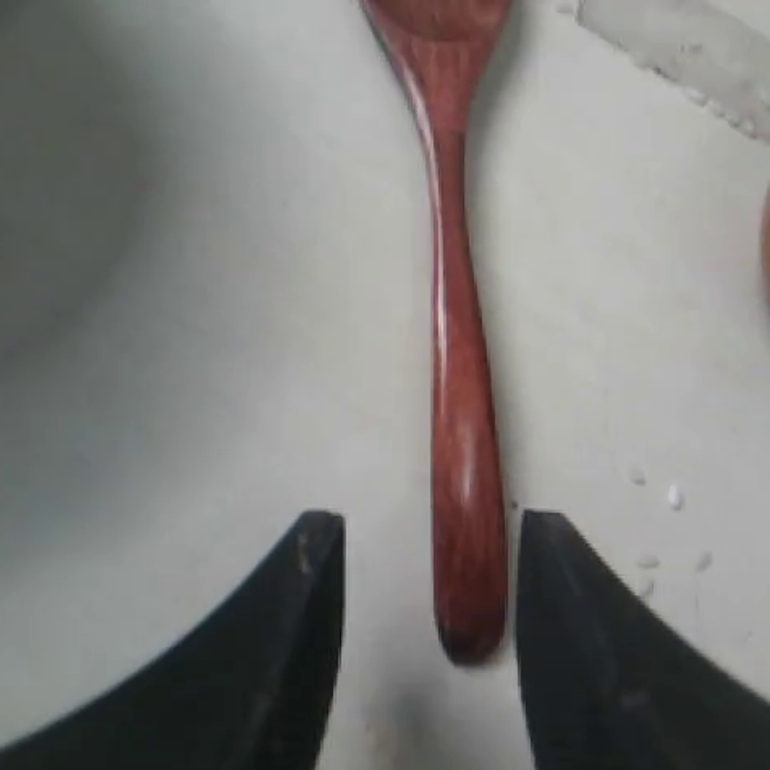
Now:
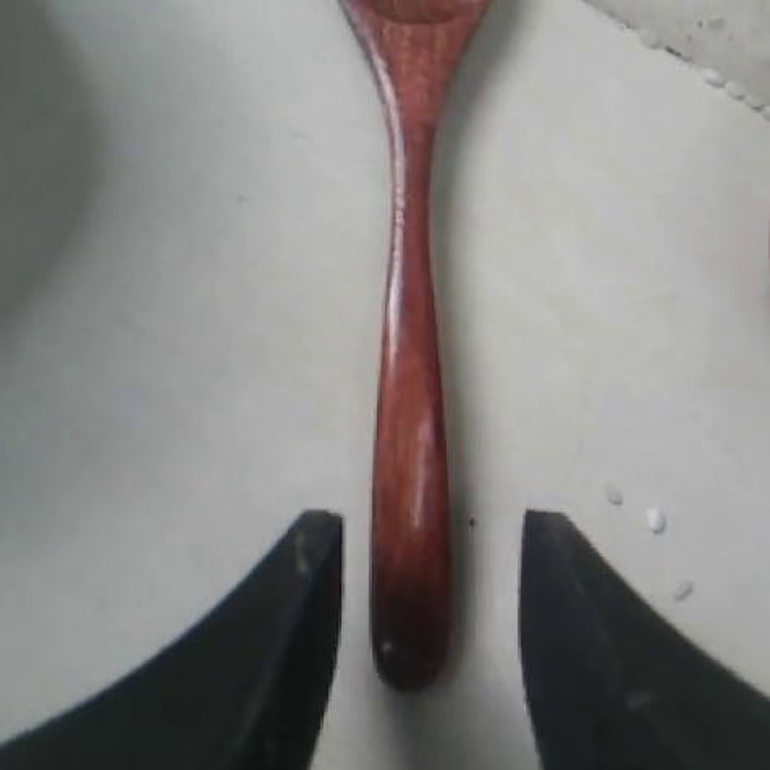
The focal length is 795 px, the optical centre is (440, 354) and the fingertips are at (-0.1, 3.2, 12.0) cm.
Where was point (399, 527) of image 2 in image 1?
[458, 510]
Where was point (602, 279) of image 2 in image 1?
[614, 277]
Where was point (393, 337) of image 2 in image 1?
[443, 330]
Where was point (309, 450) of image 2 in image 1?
[366, 442]
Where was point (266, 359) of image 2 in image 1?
[320, 356]
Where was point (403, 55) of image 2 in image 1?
[432, 70]
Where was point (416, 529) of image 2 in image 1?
[473, 512]
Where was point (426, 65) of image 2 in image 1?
[452, 79]
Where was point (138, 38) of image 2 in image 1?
[180, 50]
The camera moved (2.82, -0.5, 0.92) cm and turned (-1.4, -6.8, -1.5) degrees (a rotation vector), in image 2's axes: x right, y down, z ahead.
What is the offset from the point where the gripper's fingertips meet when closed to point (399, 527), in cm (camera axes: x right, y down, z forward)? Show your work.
In image 1: (458, 510)
Lens distortion: small
Corrected for the turn = (458, 510) rotated by (1.4, 6.8, 1.5) degrees = (549, 493)
Parallax in x = 549 - 399 = 150 px
Pixels from centre = 549 - 440 = 109 px
Depth = (focal length * move right - pixels from centre * move ahead) / parallax = (795 * 2.82 - 109 * 0.92) / 150 = (2241.9 - 100.28) / 150 = 2141.62 / 150 = 14.3 cm
Right of the camera = (x - centre x) * depth / focal length = (399 - 440) * 14.3 / 795 = -0.7 cm
Down from the camera = (y - centre y) * depth / focal length = (527 - 354) * 14.3 / 795 = 3.1 cm
Offset = (right, down, depth) - fingertips = (-0.7, 3.1, 14.3) - (-0.1, 3.2, 12.0) = (-0.6, -0.1, 2.3) cm
Is that point where the fingertips would close? no
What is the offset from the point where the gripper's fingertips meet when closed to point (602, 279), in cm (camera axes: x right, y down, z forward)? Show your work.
In image 1: (614, 277)
Lens distortion: small
Corrected for the turn = (614, 277) rotated by (1.4, 6.8, 1.5) degrees = (719, 260)
Parallax in x = 719 - 602 = 117 px
Pixels from centre = 719 - 440 = 279 px
Depth = (focal length * move right - pixels from centre * move ahead) / parallax = (795 * 2.82 - 279 * 0.92) / 117 = (2241.9 - 256.68) / 117 = 1985.22 / 117 = 17.0 cm
Right of the camera = (x - centre x) * depth / focal length = (602 - 440) * 17.0 / 795 = 3.5 cm
Down from the camera = (y - centre y) * depth / focal length = (279 - 354) * 17.0 / 795 = -1.6 cm
Offset = (right, down, depth) - fingertips = (3.5, -1.6, 17.0) - (-0.1, 3.2, 12.0) = (3.6, -4.8, 5.0) cm
Is that point where the fingertips would close? no
